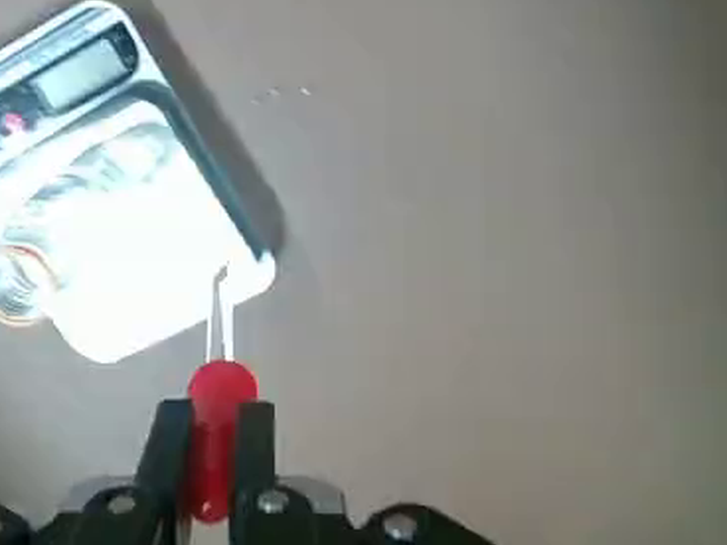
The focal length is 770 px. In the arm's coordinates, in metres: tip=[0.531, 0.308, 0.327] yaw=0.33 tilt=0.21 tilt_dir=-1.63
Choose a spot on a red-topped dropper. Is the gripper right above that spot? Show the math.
Red-topped dropper: pixel (220, 393)
Going straight down, the gripper lands at: (291, 98)
Gap right in the image ≈ -0.001 m
Gap up in the image ≈ 0.007 m (measured in the arm's xy plane; from this camera angle, the point appears below the landing spot)
Image right, in the arm's axes = (cos(yaw), sin(yaw)) = (cos(0.33), sin(0.33)) = (0.946, 0.324)
Image up, in the arm's axes = (-sin(yaw), cos(yaw)) = (-0.324, 0.946)
Move = gap right × image right + gap up × image up = -0.001 × (0.946, 0.324) + 0.007 × (-0.324, 0.946) = (-0.003, 0.006) m
Target = tip + move = (0.531, 0.308) + (-0.003, 0.006) = (0.528, 0.314) m
Distance to move = √((-0.003)² + 0.006²) = 0.007 m
Lined up (within 0.02 m)? 0.007 < 0.02, so yes
